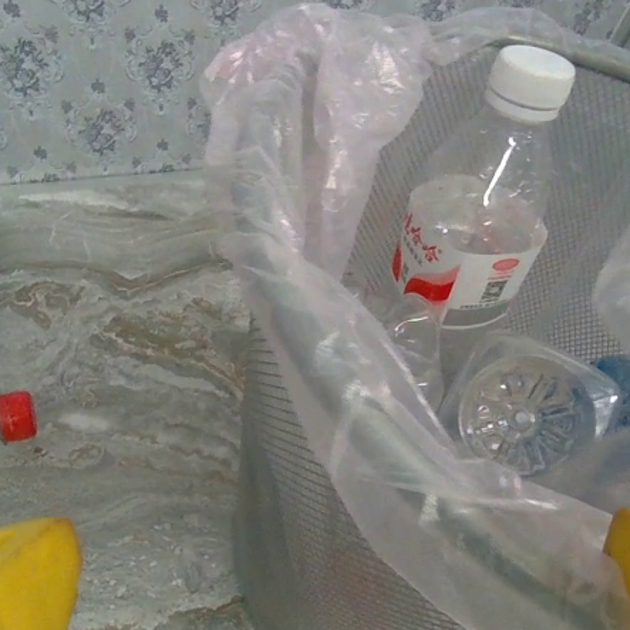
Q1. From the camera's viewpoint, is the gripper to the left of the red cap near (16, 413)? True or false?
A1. False

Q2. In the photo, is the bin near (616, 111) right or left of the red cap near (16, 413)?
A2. right

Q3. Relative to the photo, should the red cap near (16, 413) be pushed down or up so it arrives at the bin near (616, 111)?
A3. up

